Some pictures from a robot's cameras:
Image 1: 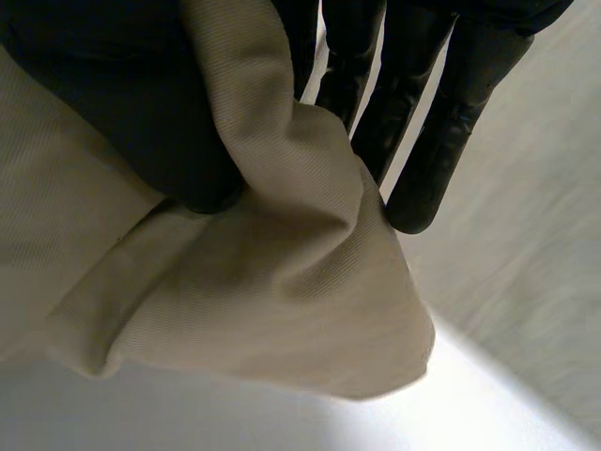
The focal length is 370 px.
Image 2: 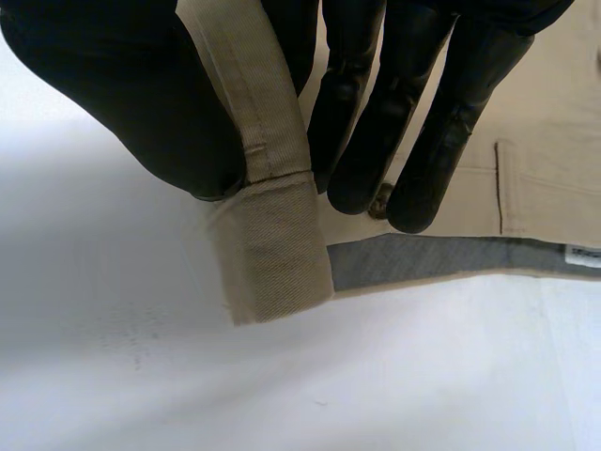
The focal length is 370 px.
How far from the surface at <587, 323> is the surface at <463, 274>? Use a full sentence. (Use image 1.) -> Going straight from the surface at <463, 274> to the surface at <587, 323> covers 15.6cm.
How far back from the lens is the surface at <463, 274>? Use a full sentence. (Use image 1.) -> The scene depth at the surface at <463, 274> is 55.4cm.
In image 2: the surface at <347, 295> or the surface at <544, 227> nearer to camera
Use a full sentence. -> Of the surface at <347, 295> and the surface at <544, 227>, the lower depth value goes to the surface at <347, 295>.
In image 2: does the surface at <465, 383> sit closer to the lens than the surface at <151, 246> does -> no
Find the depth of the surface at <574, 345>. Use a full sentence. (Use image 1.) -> The surface at <574, 345> has a depth from the camera of 45.1cm.
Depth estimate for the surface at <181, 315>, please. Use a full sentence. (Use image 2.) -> In camera coordinates, the surface at <181, 315> has a depth of 18.1cm.
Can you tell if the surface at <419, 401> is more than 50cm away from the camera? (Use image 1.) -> no
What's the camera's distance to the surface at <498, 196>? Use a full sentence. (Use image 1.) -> The camera sees the surface at <498, 196> at a depth of 52.9cm.
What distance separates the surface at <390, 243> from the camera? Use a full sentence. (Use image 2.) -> From where the picture was taken, the surface at <390, 243> is about 21.0cm away.
